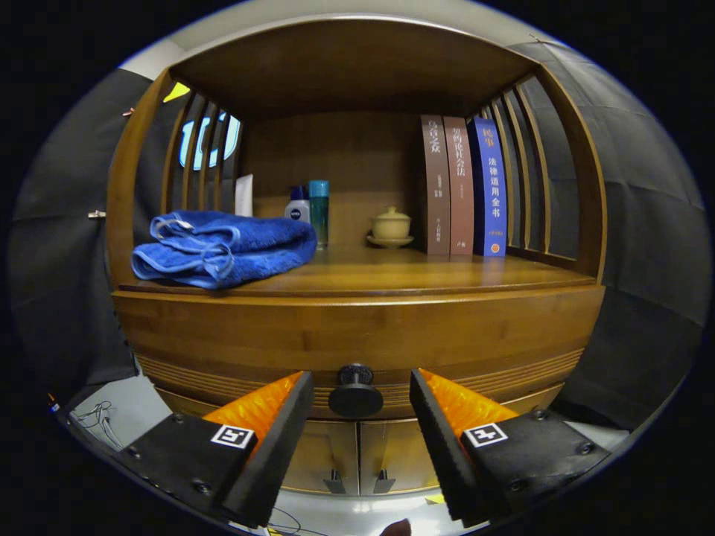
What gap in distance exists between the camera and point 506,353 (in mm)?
165

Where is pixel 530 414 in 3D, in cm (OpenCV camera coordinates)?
(6.9, 6.5, 6.0)

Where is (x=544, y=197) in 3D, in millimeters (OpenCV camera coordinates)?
(262, -118, 256)

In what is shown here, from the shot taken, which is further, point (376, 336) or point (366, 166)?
point (366, 166)

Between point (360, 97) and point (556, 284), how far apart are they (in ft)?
1.678

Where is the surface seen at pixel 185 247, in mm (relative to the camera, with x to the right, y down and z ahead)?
(-162, -24, 189)

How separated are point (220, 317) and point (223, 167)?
1.316 feet

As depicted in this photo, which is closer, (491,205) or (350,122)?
(491,205)

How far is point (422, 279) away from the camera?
0.659ft

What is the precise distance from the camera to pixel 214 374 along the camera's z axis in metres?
0.169

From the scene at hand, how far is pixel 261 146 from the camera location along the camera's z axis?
46.3 cm

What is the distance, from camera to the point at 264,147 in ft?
1.521

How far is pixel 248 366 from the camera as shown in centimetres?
16.7

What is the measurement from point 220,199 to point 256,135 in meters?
0.209

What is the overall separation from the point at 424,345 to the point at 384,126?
0.524m

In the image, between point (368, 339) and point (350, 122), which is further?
point (350, 122)

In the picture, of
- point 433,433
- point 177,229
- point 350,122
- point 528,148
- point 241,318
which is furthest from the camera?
point 350,122

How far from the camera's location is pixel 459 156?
32.4cm

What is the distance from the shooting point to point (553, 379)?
6.75 inches

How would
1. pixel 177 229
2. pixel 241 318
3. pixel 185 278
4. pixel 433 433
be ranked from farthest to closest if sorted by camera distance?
pixel 177 229, pixel 185 278, pixel 241 318, pixel 433 433

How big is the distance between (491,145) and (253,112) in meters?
0.492

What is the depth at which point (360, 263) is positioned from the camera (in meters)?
0.282
